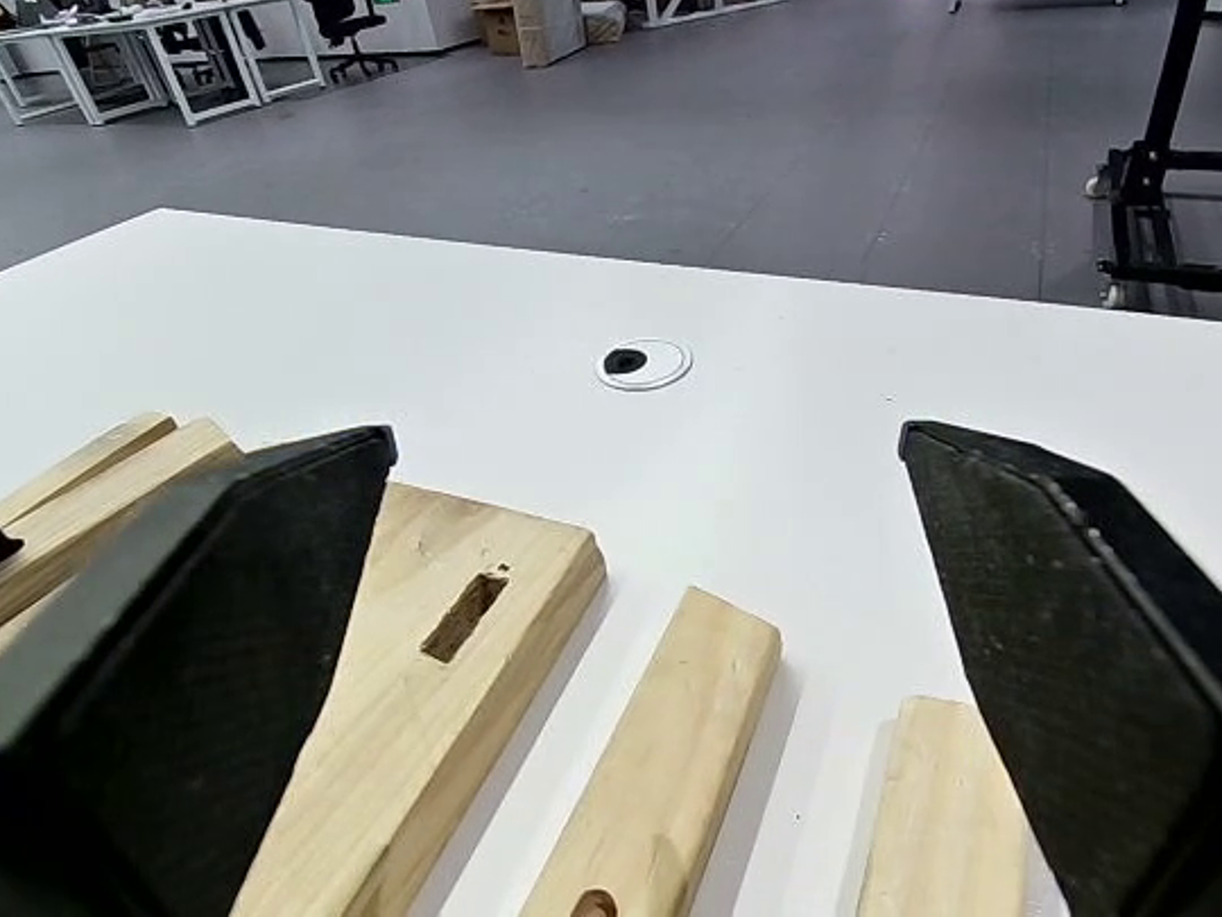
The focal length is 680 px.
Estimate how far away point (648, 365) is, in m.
0.406
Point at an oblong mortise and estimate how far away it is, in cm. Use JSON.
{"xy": [458, 623], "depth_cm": 24.6}
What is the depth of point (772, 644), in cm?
22.3
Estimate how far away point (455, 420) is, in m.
0.389
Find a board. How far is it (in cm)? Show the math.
Position in the image: (634, 847)
Edge pixels: (606, 749), (725, 809)
Size in the image = √((725 − 606)² + (809 − 749)²) = 133 px
Actual size ≈ 3.6 cm
Depth = focal length × actual size ÷ size in the image = 680 × 3.6 ÷ 133 = 18.4 cm
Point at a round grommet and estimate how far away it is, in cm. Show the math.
Position in the image: (643, 363)
Edge pixels: (598, 365), (691, 365)
Size in the image = 691 − 598 = 93 px
Actual size ≈ 5.6 cm
Depth = focal length × actual size ÷ size in the image = 680 × 5.6 ÷ 93 = 40.9 cm
